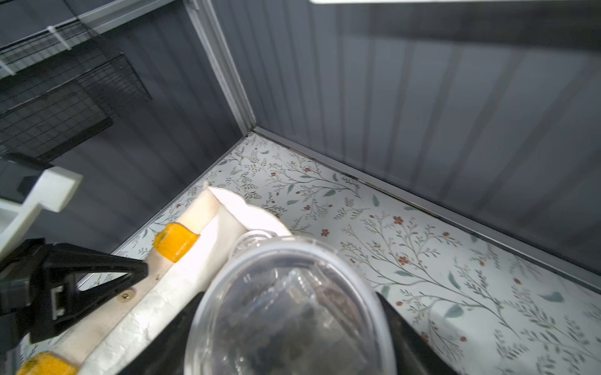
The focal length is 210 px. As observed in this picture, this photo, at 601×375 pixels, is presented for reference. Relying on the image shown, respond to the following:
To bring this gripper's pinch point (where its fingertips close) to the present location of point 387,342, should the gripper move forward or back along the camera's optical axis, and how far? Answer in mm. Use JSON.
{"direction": "back", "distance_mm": 26}

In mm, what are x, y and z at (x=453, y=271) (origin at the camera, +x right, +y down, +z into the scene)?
(267, 135, 350)

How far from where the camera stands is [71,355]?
199 millimetres

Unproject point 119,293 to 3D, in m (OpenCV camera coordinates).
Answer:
(-0.183, 0.108, 0.222)

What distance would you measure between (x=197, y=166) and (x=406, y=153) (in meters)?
0.60

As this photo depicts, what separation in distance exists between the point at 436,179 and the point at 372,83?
8.35 inches

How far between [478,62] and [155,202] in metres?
0.74

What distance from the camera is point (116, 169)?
51.9 cm

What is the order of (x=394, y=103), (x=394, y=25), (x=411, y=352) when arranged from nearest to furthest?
(x=411, y=352)
(x=394, y=25)
(x=394, y=103)

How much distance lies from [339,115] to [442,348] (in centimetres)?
42.1

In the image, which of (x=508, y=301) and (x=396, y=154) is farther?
(x=396, y=154)

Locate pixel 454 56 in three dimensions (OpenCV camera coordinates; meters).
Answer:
(0.209, -0.154, 0.270)

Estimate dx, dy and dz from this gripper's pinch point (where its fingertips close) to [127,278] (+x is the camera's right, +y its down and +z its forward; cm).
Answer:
(-17.4, 4.2, 12.6)

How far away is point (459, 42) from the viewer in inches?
10.20

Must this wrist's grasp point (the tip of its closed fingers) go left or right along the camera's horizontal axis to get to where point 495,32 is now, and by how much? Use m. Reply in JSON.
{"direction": "right", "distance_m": 0.225}

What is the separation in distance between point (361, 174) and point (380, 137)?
0.10m

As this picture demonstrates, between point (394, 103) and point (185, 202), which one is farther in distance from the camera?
point (185, 202)

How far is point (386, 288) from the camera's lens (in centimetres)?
35.6

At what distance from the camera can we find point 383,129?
0.42m

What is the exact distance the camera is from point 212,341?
7.5 cm

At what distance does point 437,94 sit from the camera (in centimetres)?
31.2

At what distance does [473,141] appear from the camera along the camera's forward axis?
0.32 metres

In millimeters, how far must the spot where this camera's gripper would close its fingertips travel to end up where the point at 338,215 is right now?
373

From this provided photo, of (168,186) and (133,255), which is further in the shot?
(168,186)

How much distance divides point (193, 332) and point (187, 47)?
0.67m

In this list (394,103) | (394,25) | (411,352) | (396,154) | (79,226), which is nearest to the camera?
(411,352)

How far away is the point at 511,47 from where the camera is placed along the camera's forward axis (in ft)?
0.76
